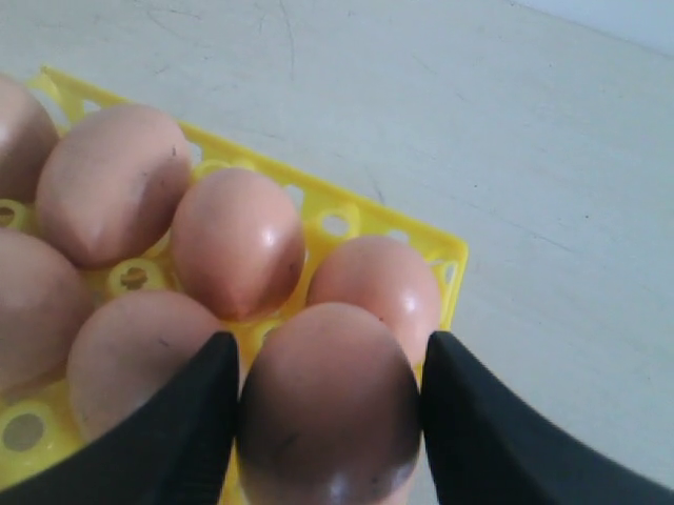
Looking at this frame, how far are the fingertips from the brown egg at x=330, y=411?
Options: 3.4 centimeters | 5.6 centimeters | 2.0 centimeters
2.0 centimeters
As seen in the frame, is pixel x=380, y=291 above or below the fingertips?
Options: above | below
above
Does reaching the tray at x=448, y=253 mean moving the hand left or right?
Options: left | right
right
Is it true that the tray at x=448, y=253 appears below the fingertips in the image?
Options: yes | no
no
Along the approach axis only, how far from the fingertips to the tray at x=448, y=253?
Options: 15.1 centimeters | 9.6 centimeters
9.6 centimeters
